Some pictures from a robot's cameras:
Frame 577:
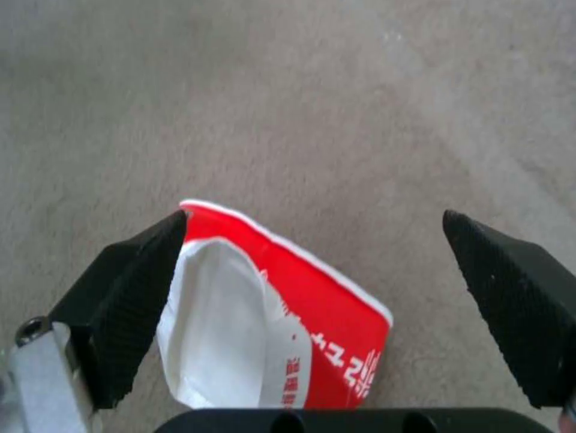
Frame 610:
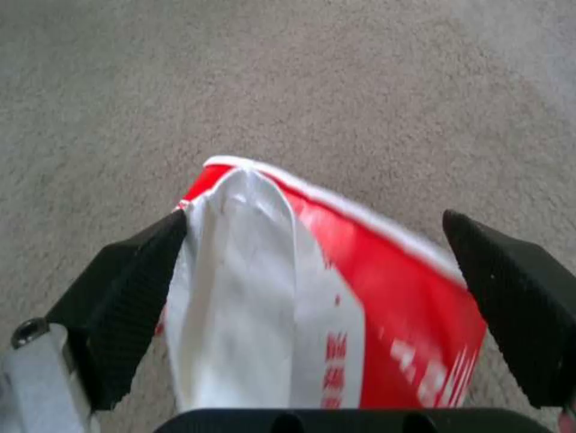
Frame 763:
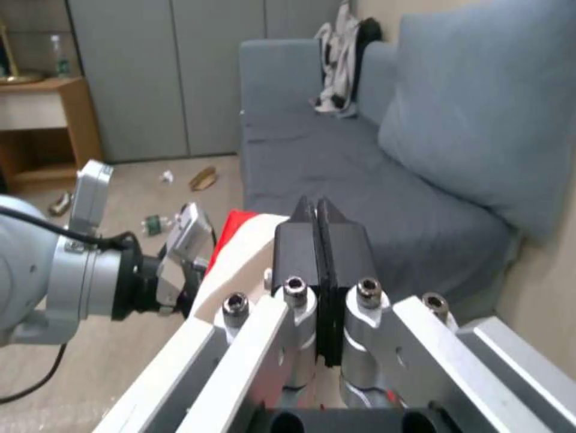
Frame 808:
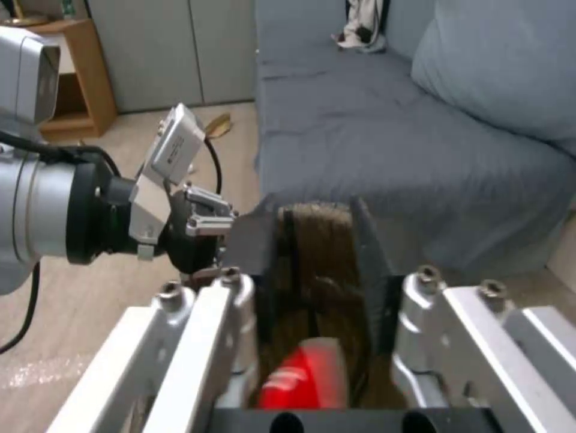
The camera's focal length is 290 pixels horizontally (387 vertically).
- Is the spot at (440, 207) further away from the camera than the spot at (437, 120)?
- No
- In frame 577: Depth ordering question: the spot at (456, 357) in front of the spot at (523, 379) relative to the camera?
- No
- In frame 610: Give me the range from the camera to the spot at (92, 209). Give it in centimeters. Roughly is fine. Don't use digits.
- Nineteen centimetres
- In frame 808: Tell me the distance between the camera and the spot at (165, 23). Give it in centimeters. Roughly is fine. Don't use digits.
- One hundred sixty-five centimetres
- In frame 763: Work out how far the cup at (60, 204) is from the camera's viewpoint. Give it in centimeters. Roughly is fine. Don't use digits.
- One hundred forty-six centimetres
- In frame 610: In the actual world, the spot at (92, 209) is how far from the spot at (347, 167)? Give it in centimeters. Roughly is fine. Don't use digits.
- Seventeen centimetres
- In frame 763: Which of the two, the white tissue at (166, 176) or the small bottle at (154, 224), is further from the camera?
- The white tissue
